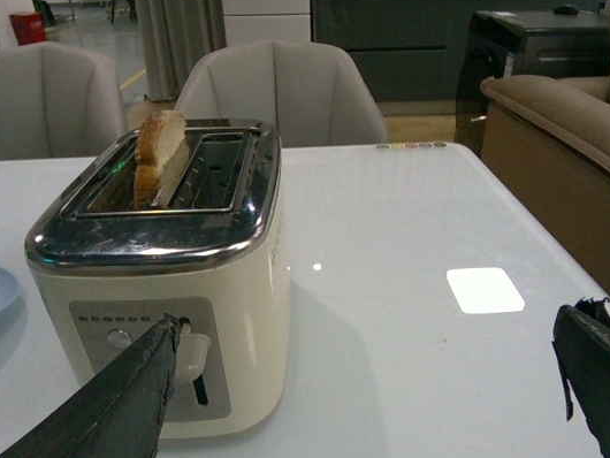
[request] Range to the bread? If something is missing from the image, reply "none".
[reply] 333 mm.
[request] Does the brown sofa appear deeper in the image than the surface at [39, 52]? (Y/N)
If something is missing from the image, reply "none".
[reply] Y.
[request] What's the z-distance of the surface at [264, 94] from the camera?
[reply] 1060 mm.
